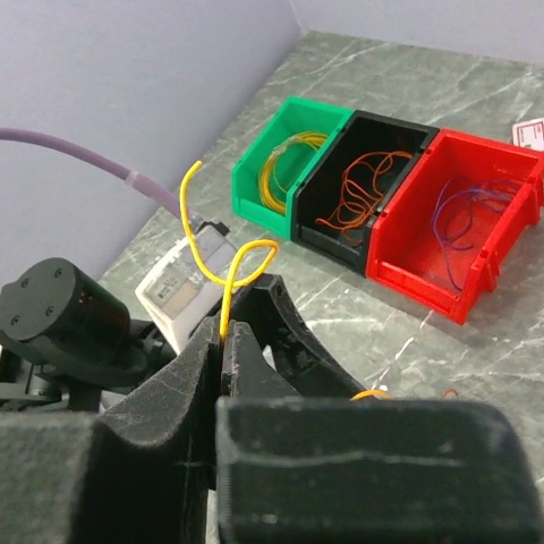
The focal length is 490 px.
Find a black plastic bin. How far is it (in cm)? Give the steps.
Position in the image: (374, 133)
Edge pixels: (320, 253), (389, 118)
Size in the image = √((389 - 320)² + (253 - 118)²) = 152 px
True size ≈ 18.4 cm
Depth = focal length × true size / size in the image = 490 × 18.4 / 152 = 59.3 cm
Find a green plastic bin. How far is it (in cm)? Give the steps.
Position in the image: (304, 116)
Edge pixels: (253, 221), (312, 101)
Size in the image = √((312 - 253)² + (221 - 101)²) = 134 px
True size ≈ 18.4 cm
Depth = focal length × true size / size in the image = 490 × 18.4 / 134 = 67.3 cm
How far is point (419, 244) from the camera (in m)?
0.575
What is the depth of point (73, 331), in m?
0.289
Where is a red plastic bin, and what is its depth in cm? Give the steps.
Position in the image: (464, 161)
Edge pixels: (408, 296), (508, 144)
Size in the image = √((508 - 408)² + (296 - 144)²) = 182 px
True size ≈ 18.4 cm
Depth = focal length × true size / size in the image = 490 × 18.4 / 182 = 49.5 cm
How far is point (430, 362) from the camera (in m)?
0.511
